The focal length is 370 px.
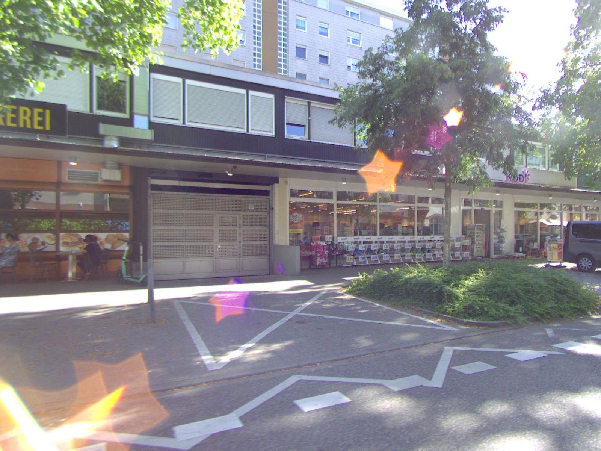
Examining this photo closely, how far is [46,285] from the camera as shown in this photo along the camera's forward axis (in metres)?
9.75

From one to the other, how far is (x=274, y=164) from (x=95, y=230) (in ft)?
19.1

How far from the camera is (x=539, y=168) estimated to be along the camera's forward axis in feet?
59.2

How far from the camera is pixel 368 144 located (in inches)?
379

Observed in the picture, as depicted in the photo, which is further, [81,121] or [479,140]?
[81,121]

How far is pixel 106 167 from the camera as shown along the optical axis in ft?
37.5

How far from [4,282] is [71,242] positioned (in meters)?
1.93

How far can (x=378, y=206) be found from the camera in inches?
737

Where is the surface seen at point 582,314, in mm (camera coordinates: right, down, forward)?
(5339, 1621, 6676)

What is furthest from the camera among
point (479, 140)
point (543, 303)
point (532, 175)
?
point (532, 175)

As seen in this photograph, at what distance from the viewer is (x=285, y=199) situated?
14533 millimetres

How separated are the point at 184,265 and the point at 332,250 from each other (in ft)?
18.1

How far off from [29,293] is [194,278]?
3876 millimetres

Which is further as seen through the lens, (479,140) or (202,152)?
(202,152)

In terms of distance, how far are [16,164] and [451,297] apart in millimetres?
12244

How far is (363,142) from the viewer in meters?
9.50

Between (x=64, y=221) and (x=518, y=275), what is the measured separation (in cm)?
1424

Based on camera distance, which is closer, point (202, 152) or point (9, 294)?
point (9, 294)

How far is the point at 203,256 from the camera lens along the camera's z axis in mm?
13649

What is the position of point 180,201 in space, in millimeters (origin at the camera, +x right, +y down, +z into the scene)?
(-4213, -822, 13360)

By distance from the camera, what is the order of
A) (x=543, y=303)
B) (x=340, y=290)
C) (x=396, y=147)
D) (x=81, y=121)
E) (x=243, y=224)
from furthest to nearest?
(x=243, y=224) → (x=81, y=121) → (x=396, y=147) → (x=340, y=290) → (x=543, y=303)

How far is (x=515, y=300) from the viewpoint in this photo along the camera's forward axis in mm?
6711

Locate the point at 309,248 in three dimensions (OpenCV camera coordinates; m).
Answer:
(0.37, 0.86, 14.43)
